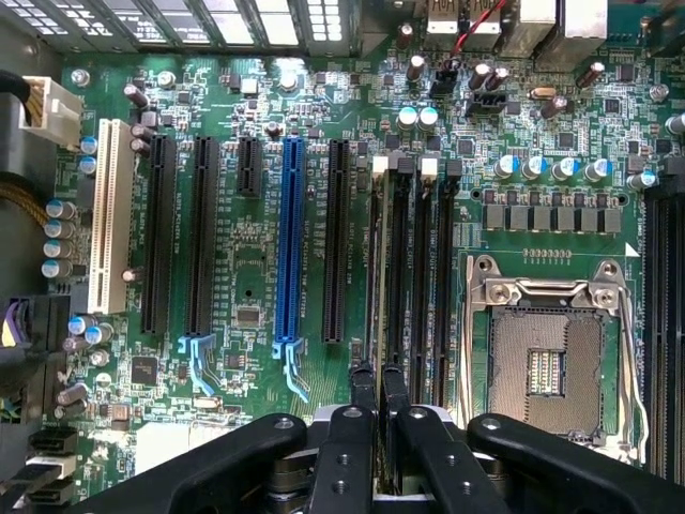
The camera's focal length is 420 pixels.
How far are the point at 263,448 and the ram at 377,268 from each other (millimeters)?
111

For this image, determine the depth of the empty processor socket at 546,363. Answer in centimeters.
18.6

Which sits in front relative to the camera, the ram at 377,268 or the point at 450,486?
point at 450,486

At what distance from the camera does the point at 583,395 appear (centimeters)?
18.6

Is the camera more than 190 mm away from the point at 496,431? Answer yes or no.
no

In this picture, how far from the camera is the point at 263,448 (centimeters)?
9.2

